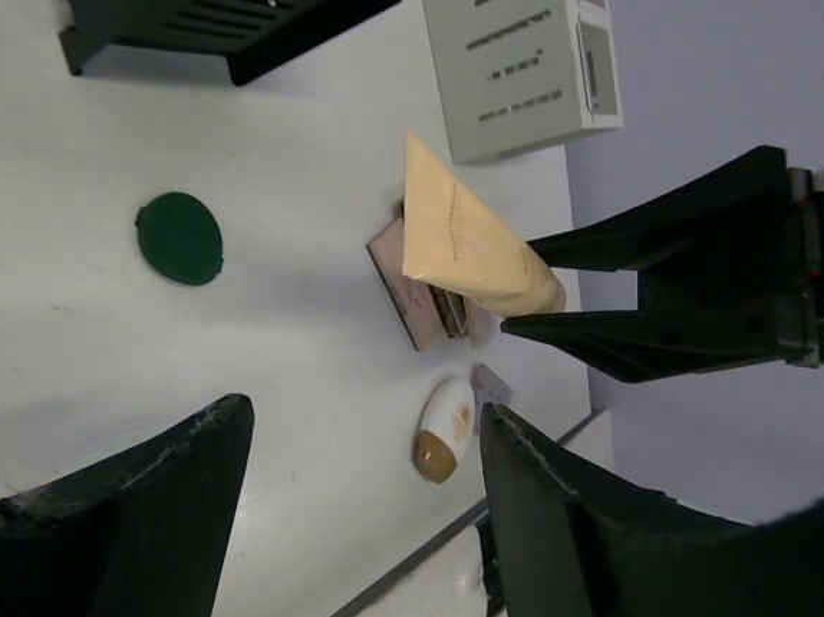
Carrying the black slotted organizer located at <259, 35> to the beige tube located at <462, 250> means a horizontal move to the right in the frame.
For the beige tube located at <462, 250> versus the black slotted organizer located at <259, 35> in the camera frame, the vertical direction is down.
